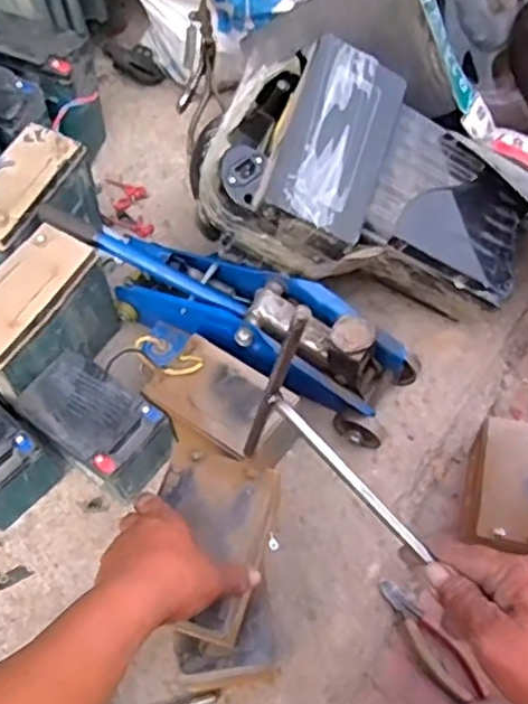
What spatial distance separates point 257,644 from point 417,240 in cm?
50.8

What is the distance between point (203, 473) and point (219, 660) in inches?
7.07

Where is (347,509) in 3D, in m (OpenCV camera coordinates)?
(0.098, 0.185, 0.790)

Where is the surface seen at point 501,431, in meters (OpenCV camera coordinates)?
(0.268, 0.090, 0.772)

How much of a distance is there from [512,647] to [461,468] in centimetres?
49.6

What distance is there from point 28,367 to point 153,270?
0.180 meters

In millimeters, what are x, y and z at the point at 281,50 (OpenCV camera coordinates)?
(24, -415, 1023)

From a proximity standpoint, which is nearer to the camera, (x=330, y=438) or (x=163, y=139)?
(x=330, y=438)

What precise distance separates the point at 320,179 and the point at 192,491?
0.352 meters

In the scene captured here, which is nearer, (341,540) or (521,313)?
(341,540)

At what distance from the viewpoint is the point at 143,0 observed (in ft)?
3.636

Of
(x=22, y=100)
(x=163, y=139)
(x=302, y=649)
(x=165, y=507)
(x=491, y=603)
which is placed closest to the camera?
(x=491, y=603)

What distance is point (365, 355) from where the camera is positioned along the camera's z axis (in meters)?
0.750

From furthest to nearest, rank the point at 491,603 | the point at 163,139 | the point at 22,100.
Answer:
the point at 163,139, the point at 22,100, the point at 491,603

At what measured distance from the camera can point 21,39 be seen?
938mm

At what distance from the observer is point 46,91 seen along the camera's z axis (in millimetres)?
954

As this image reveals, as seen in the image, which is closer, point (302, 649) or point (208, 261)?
point (302, 649)

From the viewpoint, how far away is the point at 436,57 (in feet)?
2.955

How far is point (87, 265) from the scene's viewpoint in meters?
0.788

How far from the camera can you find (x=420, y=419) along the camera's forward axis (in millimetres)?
858

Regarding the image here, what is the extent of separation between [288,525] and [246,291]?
28.8cm

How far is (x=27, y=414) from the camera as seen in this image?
766 mm

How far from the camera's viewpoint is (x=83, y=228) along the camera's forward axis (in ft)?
2.692
